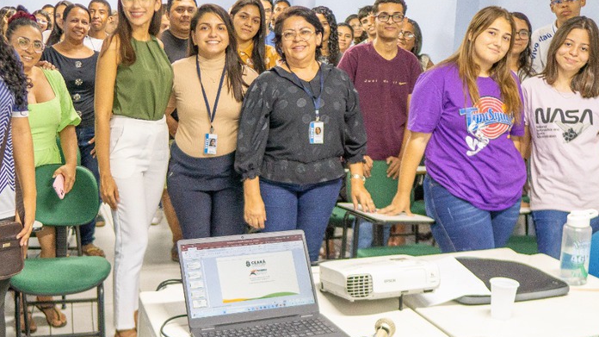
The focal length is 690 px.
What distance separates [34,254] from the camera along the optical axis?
4.27 m

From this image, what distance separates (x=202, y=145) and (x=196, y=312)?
118 centimetres

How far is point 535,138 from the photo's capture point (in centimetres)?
299

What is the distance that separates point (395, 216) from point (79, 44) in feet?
8.01

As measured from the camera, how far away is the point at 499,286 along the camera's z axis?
184 centimetres

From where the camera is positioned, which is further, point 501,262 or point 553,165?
point 553,165

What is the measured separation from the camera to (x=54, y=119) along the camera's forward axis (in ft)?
10.2

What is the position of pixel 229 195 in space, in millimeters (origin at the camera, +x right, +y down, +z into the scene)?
(-294, 112, 2873)

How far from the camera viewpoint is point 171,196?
2.85 m

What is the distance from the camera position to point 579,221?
7.09ft

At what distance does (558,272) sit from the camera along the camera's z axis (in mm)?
2252

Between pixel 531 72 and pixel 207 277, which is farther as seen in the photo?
pixel 531 72

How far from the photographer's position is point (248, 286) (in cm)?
176

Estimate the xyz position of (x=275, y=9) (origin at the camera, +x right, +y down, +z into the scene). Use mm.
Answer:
(-248, -1628, 7126)

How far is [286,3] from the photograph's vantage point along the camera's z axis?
6.99 meters

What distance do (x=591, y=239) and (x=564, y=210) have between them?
466 millimetres

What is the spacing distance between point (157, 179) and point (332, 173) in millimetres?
742

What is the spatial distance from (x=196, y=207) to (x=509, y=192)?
48.8 inches

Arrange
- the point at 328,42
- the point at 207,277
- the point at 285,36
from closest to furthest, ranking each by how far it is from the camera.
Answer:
the point at 207,277 → the point at 285,36 → the point at 328,42

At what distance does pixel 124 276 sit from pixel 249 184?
69 cm

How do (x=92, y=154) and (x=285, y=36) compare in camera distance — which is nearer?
(x=285, y=36)

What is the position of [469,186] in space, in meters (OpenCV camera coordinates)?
(0.65, 0.07, 2.69)

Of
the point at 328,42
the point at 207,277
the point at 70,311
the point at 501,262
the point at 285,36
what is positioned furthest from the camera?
the point at 328,42
